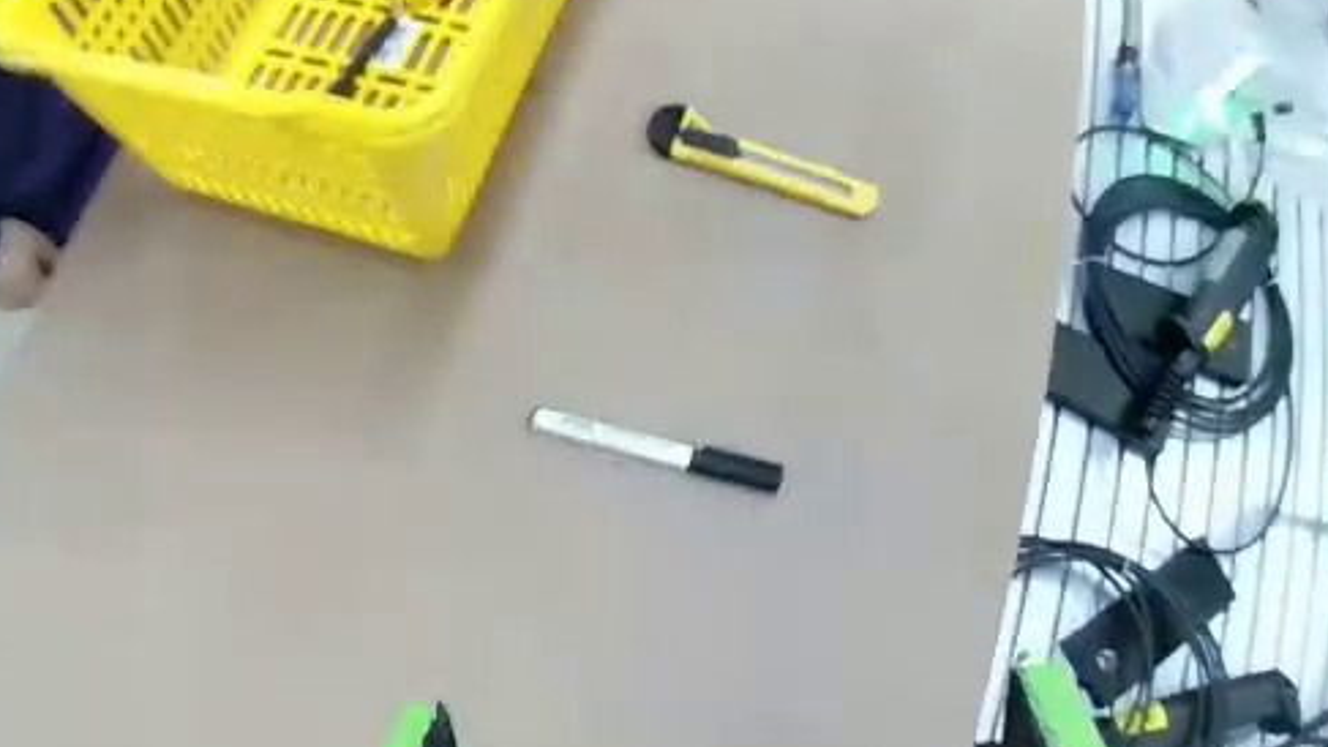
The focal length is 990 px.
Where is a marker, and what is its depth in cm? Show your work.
Pixel: (702, 462)
Opposite edges: (529, 419), (781, 479)
Apparent size = sqrt((781 - 529)**2 + (479 - 419)**2) = 259 px
Physical size ~ 13.7 cm
Depth = focal length * physical size / apparent size = 990 * 13.7 / 259 = 52.4 cm
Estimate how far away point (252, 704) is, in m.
0.465
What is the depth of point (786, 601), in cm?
50.5
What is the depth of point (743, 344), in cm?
54.9
